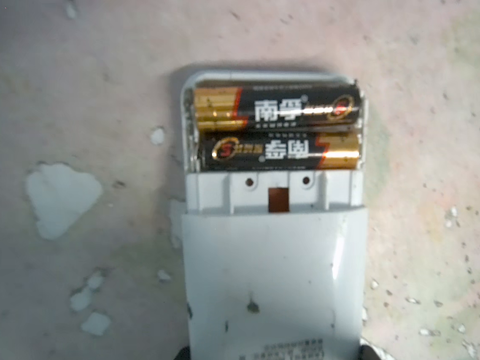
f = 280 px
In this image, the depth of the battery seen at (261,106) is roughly 0.073 metres.
